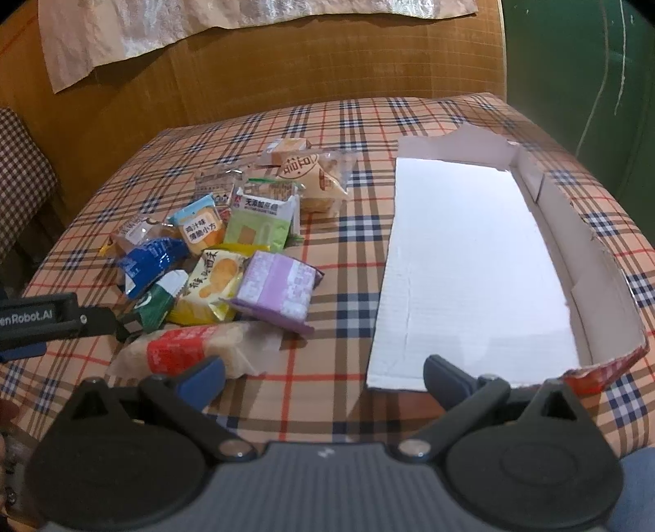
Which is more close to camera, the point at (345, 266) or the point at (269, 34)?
the point at (345, 266)

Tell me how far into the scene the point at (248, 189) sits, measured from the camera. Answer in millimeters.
272 mm

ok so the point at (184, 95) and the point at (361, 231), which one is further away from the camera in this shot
the point at (184, 95)

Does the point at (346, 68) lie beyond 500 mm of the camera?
yes

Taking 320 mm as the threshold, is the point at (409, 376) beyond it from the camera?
no

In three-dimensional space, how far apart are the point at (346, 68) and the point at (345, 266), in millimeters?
732 mm

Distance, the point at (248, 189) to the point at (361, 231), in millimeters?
114 mm

